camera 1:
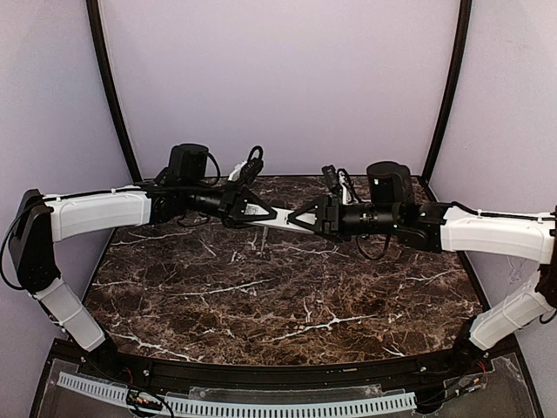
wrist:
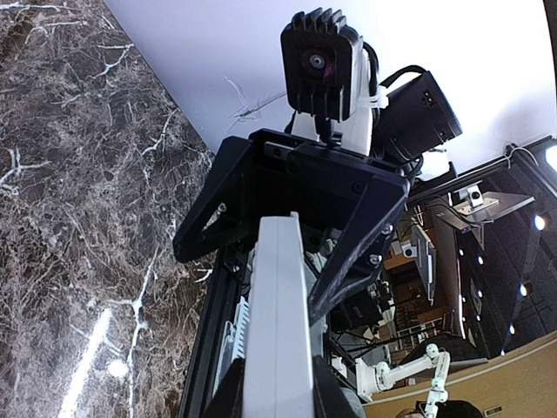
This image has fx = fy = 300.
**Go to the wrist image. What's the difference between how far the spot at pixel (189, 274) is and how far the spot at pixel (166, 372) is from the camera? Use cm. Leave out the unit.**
12.1

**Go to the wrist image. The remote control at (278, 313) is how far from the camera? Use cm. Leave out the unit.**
9.4

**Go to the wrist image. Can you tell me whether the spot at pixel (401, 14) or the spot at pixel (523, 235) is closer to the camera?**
spot at pixel (401, 14)

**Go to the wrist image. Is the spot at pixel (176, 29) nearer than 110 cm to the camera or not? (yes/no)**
Yes

